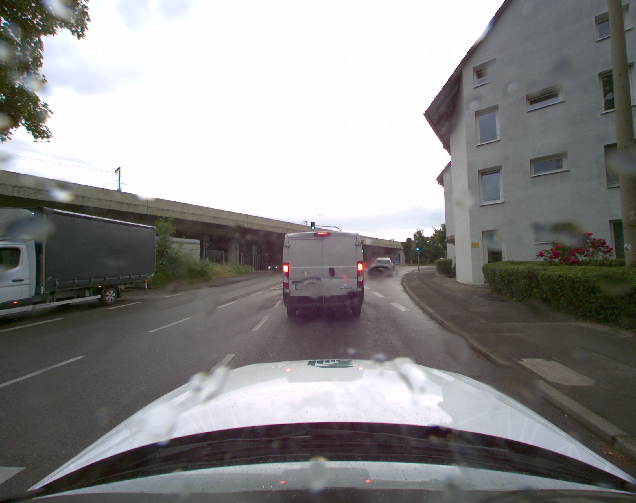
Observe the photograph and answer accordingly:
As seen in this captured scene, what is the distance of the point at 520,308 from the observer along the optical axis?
22.5ft

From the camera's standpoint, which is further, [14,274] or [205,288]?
[205,288]

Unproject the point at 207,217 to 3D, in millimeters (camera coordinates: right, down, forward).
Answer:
(-12490, -3764, 31630)

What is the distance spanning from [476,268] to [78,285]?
15.3 meters

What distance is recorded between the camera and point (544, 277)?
6.33 metres

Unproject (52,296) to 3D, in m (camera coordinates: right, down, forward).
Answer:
(-8.49, 1.43, 9.03)

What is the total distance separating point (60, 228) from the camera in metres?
8.68

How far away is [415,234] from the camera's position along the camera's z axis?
78.3m

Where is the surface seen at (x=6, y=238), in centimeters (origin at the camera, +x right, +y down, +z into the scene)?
(-840, -33, 769)

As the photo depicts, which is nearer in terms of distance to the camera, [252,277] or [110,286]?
[110,286]

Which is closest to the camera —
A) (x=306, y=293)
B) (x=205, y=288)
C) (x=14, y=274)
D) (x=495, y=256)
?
(x=306, y=293)

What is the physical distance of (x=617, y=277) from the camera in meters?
4.63

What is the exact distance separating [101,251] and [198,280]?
9.70 meters

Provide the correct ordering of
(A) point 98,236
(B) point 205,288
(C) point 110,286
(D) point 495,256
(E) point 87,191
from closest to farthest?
(A) point 98,236 < (C) point 110,286 < (D) point 495,256 < (B) point 205,288 < (E) point 87,191

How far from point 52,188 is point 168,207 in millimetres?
8437

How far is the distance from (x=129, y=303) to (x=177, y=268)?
8198 mm

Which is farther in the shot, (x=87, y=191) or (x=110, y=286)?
(x=87, y=191)

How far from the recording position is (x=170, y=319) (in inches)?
292

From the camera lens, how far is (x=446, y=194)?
26.2 meters

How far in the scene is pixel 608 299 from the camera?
4.85 metres

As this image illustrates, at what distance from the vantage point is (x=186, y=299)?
11.7 m

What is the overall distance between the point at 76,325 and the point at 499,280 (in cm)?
1239

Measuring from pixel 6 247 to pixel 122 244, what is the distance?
3.67 metres
